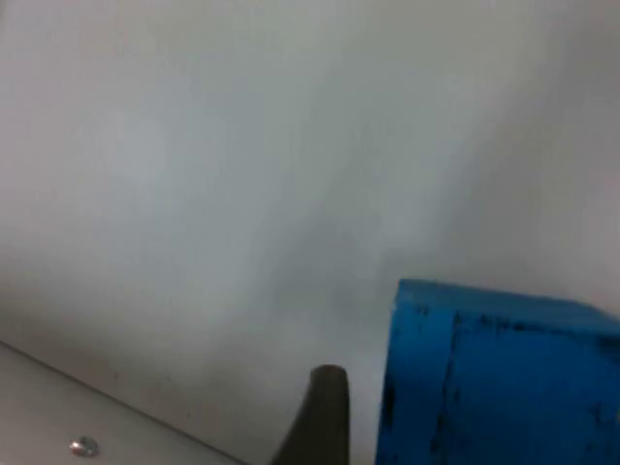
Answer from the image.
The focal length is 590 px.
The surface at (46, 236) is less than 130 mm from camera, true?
No
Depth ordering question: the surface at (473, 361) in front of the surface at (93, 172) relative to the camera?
Yes
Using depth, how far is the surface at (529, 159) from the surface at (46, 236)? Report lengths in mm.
158 mm
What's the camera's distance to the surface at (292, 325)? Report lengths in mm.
186 mm
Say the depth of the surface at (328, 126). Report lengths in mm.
190 mm
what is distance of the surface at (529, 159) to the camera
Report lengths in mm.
183 mm
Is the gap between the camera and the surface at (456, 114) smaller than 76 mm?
No
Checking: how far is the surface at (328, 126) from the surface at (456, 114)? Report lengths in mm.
40 mm
